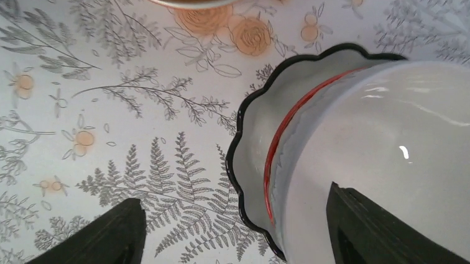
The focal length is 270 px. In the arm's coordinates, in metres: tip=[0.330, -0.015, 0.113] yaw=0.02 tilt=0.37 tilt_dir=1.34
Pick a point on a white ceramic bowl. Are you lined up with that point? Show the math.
White ceramic bowl: at (388, 136)
Spot straight below the gripper: (226, 165)
Gap right in the picture ≈ 0.106 m
Gap up in the picture ≈ 0.012 m
Picture right, in the arm's axes = (cos(yaw), sin(yaw)) = (cos(0.02), sin(0.02)) = (1.000, 0.020)
Picture up, in the arm's axes = (-sin(yaw), cos(yaw)) = (-0.020, 1.000)
Move = gap right × picture right + gap up × picture up = 0.106 × (1.000, 0.020) + 0.012 × (-0.020, 1.000) = (0.106, 0.014) m
New position = tip + move = (0.330, -0.015) + (0.106, 0.014) = (0.436, -0.001) m
Length of the move = √(0.106² + 0.014²) = 0.107 m
Lined up (within 0.02 m)? 0.107 ≥ 0.02, so no
